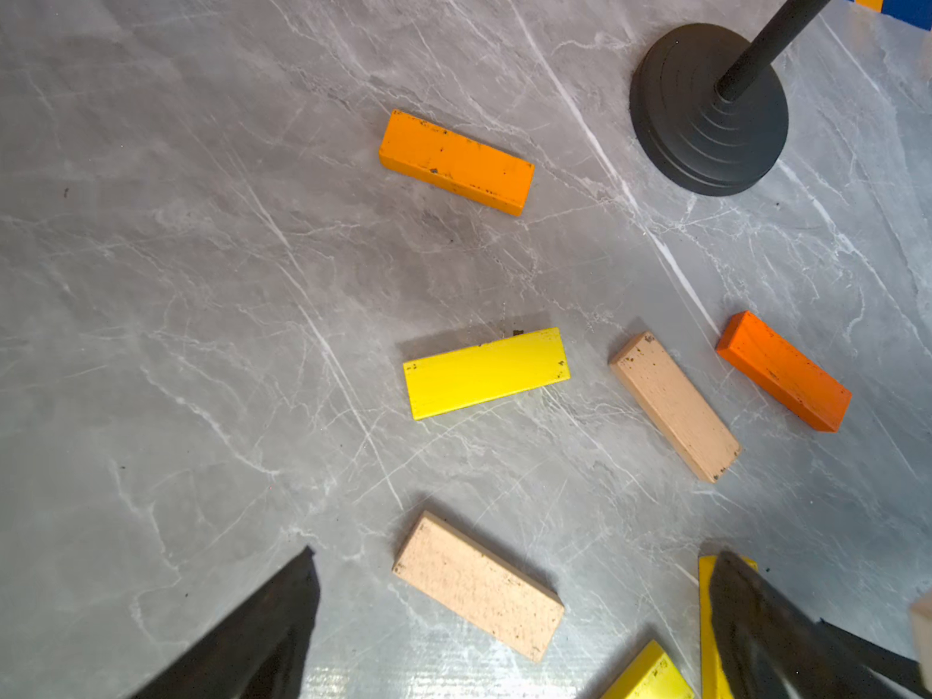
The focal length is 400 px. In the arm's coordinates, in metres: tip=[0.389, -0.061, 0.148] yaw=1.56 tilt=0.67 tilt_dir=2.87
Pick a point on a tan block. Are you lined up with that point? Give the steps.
Tan block: pixel (478, 585)
Spot straight below the gripper: (471, 488)
Gap right in the image ≈ 0.002 m
Gap up in the image ≈ -0.043 m
Image right, in the arm's axes = (cos(yaw), sin(yaw)) = (cos(1.56), sin(1.56)) = (0.011, 1.000)
Image up, in the arm's axes = (-sin(yaw), cos(yaw)) = (-1.000, 0.011)
Move = gap right · image right + gap up · image up = 0.002 · (0.011, 1.000) + (-0.043) · (-1.000, 0.011) = (0.043, 0.002) m
New position = tip + move = (0.389, -0.061) + (0.043, 0.002) = (0.432, -0.059) m
Distance to move = √(0.043² + 0.002²) = 0.043 m
Lined up (within 0.02 m)? 0.043 ≥ 0.02, so no
